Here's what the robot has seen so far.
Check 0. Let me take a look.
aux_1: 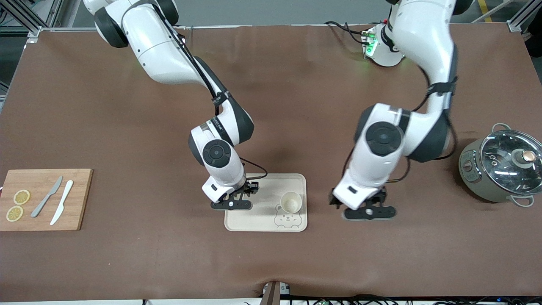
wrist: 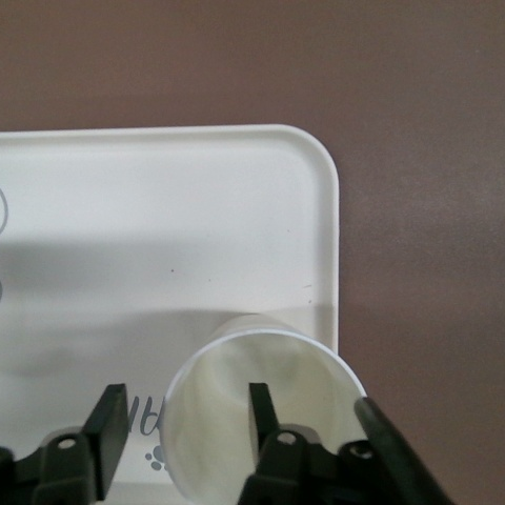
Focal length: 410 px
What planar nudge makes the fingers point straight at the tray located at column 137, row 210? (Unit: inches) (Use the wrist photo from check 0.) left: 1.2 inches / up: 3.0 inches
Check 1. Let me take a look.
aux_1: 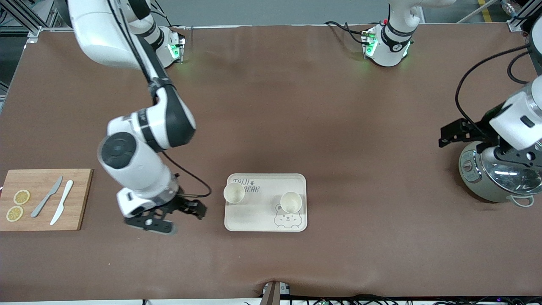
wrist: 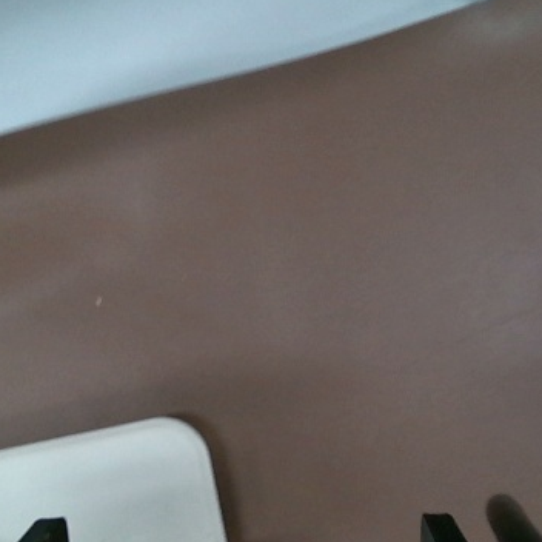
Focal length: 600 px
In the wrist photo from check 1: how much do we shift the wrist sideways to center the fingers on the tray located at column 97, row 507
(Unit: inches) left: 4.6 inches
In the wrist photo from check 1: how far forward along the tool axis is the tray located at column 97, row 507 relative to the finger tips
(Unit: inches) 9.3 inches
